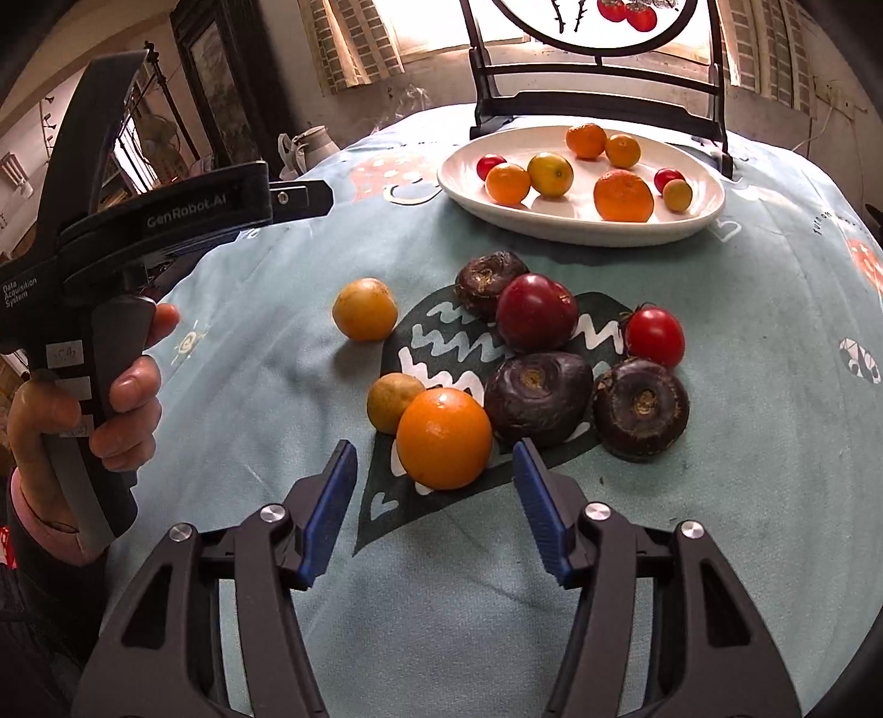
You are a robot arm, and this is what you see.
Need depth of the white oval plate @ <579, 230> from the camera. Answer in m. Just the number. 0.172
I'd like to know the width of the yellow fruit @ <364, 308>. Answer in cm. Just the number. 3.5
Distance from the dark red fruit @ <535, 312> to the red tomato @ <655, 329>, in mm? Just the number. 57
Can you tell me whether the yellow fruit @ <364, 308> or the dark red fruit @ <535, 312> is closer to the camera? dark red fruit
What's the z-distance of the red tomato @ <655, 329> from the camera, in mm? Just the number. 128
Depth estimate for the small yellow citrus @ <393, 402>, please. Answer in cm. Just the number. 14.4
